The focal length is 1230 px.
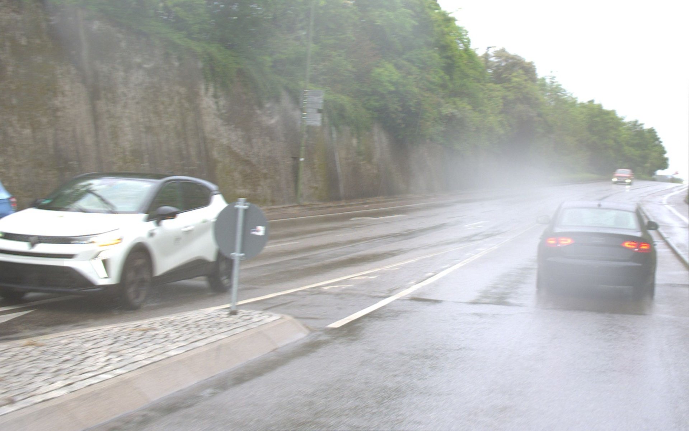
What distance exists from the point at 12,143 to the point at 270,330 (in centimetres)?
1439

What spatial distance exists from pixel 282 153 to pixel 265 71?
263 centimetres

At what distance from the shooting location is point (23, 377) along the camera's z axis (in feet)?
27.6

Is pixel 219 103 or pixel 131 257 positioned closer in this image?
pixel 131 257

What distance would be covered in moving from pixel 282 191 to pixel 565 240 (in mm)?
21228

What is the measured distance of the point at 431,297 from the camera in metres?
16.2

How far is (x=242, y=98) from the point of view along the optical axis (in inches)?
1432

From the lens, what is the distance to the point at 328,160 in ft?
141

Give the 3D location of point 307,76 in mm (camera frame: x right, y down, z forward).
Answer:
(-1209, -4659, 42926)

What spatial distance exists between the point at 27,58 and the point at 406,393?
17980 millimetres

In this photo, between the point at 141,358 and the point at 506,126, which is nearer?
the point at 141,358

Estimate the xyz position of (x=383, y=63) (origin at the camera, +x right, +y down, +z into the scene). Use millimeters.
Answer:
(1668, -5953, 49934)

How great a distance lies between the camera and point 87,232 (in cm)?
1377

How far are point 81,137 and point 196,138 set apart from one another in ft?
19.9

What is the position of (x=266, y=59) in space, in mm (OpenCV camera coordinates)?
(-2442, -4859, 39789)

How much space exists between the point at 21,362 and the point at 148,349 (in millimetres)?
1200

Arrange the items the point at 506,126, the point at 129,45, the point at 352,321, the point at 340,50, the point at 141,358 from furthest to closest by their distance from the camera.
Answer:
the point at 506,126 → the point at 340,50 → the point at 129,45 → the point at 352,321 → the point at 141,358

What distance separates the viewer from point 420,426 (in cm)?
812

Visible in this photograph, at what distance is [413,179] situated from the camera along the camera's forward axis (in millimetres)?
53514

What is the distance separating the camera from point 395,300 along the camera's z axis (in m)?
15.8

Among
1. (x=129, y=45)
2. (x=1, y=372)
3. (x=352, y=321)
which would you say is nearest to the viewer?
(x=1, y=372)

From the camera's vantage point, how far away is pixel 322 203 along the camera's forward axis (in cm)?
4039

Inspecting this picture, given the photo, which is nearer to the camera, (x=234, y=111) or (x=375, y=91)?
(x=234, y=111)
